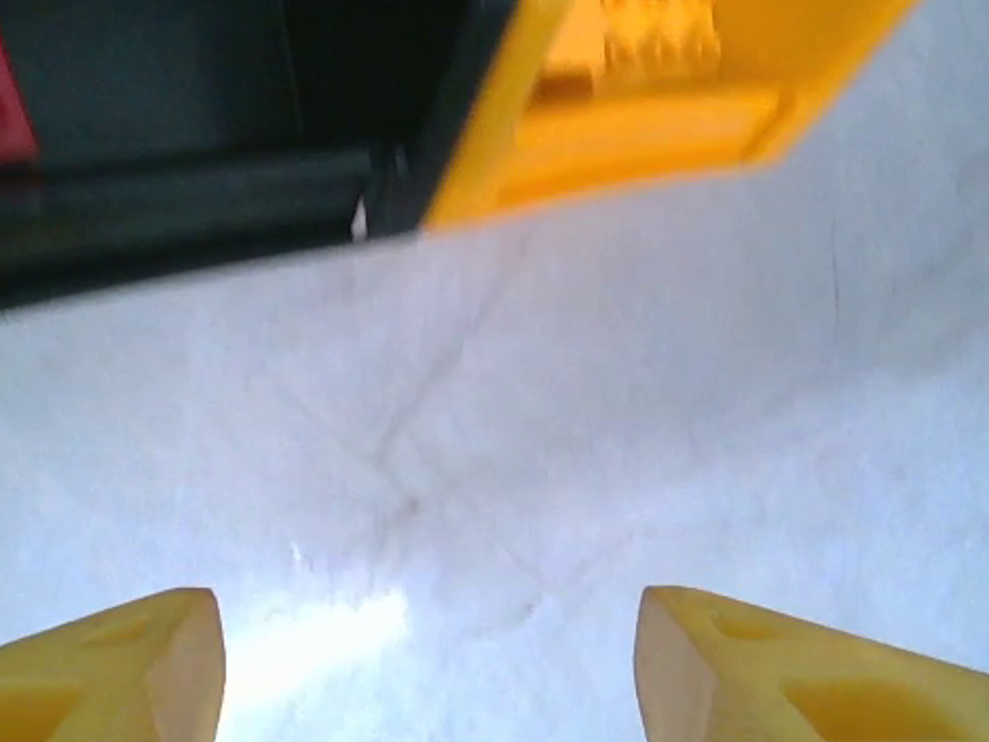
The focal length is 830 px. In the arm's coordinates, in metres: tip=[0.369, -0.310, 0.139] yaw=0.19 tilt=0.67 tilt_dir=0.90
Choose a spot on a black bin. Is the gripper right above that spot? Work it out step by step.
Black bin: pixel (138, 212)
Spot straight below the gripper: (169, 457)
Offset right in the image ~ -0.015 m
Offset up in the image ~ 0.052 m
Image right, in the arm's axes = (cos(yaw), sin(yaw)) = (cos(0.19), sin(0.19)) = (0.982, 0.189)
Image up, in the arm's axes = (-sin(yaw), cos(yaw)) = (-0.189, 0.982)
Move = offset right * image right + offset up * image up = -0.015 * (0.982, 0.189) + 0.052 * (-0.189, 0.982) = (-0.025, 0.048) m
New position = tip + move = (0.369, -0.310) + (-0.025, 0.048) = (0.344, -0.262) m
Length of the move = sqrt((-0.025)**2 + 0.048**2) = 0.054 m
Lined up (within 0.02 m)? 0.054 >= 0.02, so no
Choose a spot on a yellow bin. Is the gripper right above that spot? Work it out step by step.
Yellow bin: pixel (708, 127)
Spot straight below the gripper: (169, 457)
Offset right in the image ~ 0.124 m
Offset up in the image ~ 0.079 m
Image right, in the arm's axes = (cos(yaw), sin(yaw)) = (cos(0.19), sin(0.19)) = (0.982, 0.189)
Image up, in the arm's axes = (-sin(yaw), cos(yaw)) = (-0.189, 0.982)
Move = offset right * image right + offset up * image up = 0.124 * (0.982, 0.189) + 0.079 * (-0.189, 0.982) = (0.107, 0.101) m
New position = tip + move = (0.369, -0.310) + (0.107, 0.101) = (0.476, -0.209) m
Length of the move = sqrt(0.107**2 + 0.101**2) = 0.147 m
Lined up (within 0.02 m)? 0.147 >= 0.02, so no
